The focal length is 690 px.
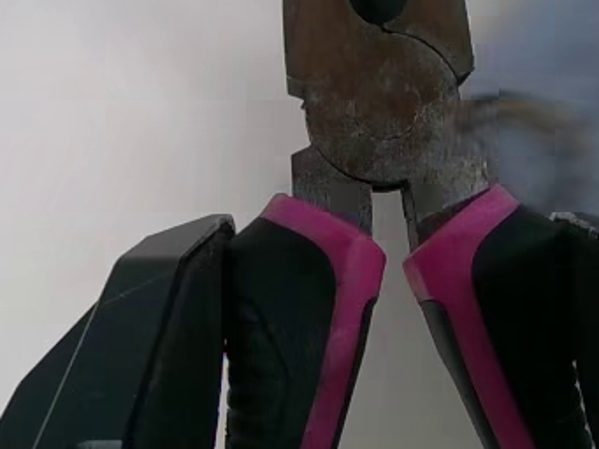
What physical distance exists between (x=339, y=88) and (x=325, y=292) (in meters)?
0.031

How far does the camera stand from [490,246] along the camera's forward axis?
8.7 cm

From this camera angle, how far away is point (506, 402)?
3.34 inches

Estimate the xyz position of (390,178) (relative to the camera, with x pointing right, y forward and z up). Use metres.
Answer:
(0.013, 0.096, 0.007)

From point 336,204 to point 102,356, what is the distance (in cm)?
4.1

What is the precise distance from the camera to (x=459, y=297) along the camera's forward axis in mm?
86

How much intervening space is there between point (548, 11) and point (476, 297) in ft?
0.543

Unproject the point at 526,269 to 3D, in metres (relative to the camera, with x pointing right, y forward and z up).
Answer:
(0.029, 0.086, -0.006)

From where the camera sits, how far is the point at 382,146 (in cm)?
9.7

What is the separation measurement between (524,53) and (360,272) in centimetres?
15.2

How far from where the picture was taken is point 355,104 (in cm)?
9.8

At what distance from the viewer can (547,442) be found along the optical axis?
8.4 centimetres

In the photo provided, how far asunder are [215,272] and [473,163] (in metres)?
0.039

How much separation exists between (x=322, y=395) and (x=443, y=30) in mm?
54

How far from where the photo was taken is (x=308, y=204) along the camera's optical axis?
9.3cm

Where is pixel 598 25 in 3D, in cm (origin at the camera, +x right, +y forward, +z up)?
(9.9, 21.8, 6.6)

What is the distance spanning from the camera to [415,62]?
0.098m

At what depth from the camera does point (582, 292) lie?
8.5 cm
